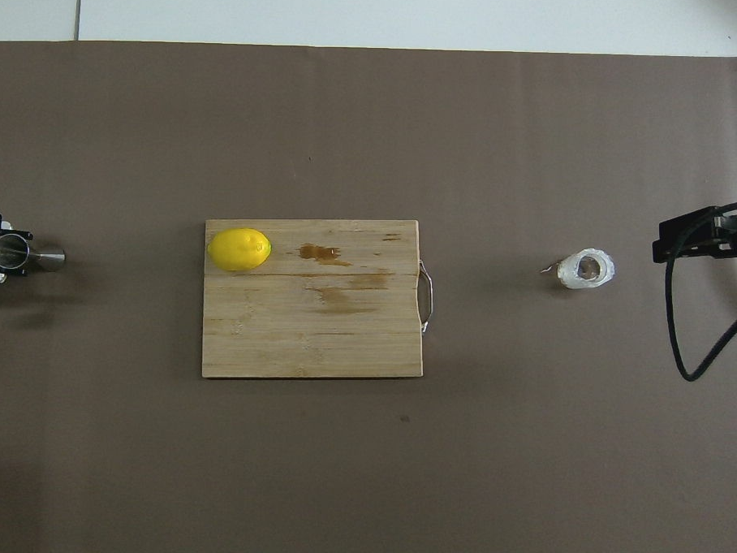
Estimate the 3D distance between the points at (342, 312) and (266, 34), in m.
0.48
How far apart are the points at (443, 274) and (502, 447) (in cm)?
27.9
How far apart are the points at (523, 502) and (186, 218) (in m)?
0.67
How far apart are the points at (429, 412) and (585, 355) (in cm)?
25.8
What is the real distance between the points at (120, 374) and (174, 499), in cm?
20.2
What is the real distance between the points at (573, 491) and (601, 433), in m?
0.10
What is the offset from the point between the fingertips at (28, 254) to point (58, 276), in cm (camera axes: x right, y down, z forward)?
0.1, 3.3, 9.2
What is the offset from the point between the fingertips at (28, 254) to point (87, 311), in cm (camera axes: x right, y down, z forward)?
4.8, 8.7, 8.7
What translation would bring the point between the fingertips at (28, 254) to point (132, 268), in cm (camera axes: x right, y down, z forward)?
11.1, 2.1, 10.8
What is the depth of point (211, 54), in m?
0.93
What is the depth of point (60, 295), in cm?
86.1
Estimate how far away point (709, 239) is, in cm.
45.1
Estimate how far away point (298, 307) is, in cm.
85.2
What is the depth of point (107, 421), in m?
0.85
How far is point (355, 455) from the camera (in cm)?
84.5
